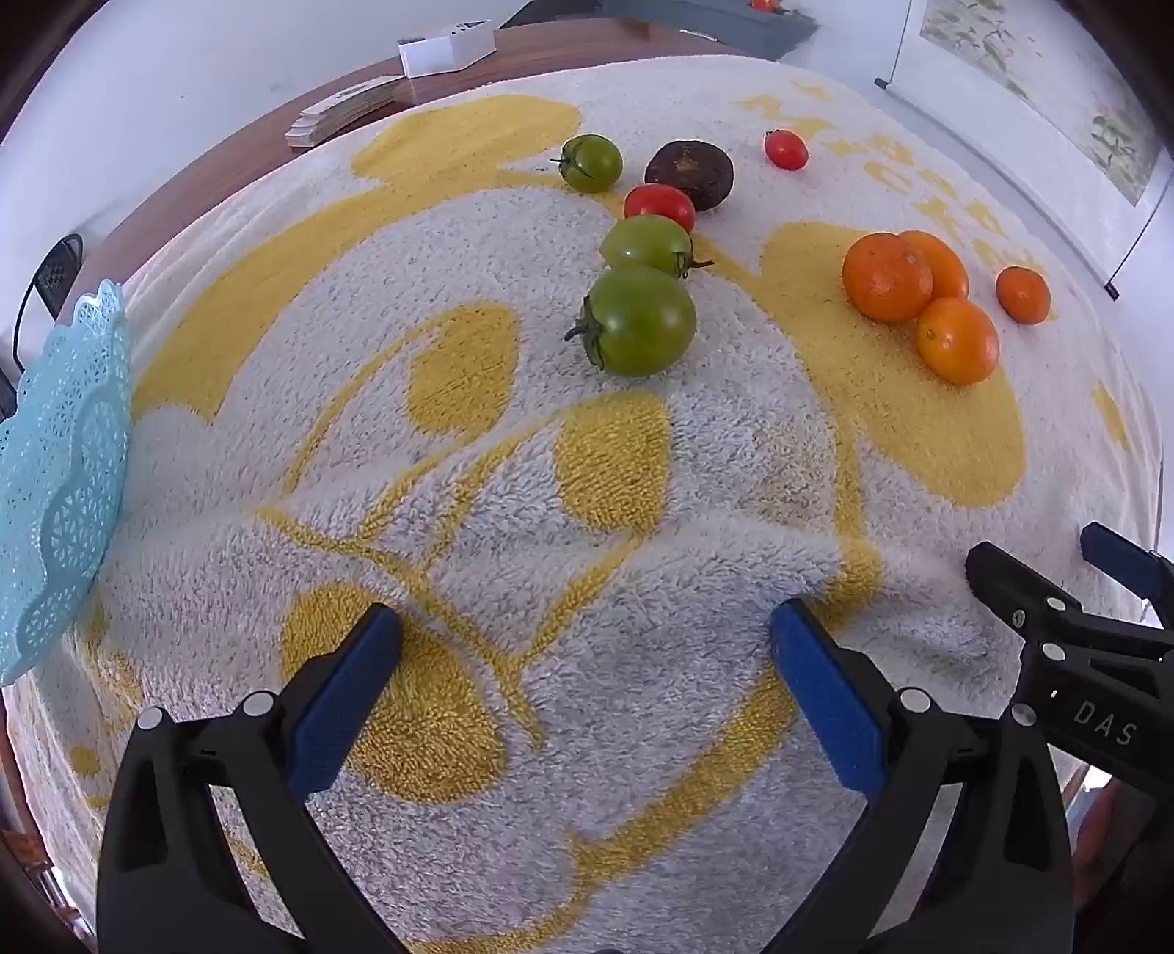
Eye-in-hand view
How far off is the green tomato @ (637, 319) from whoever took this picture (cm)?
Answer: 11.6 centimeters
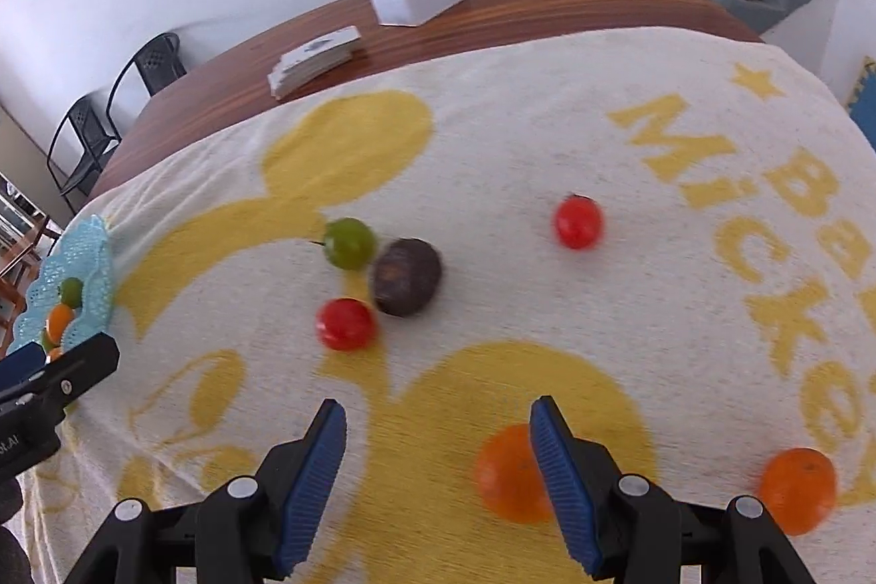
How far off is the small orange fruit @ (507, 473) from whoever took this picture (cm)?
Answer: 13.6 centimeters
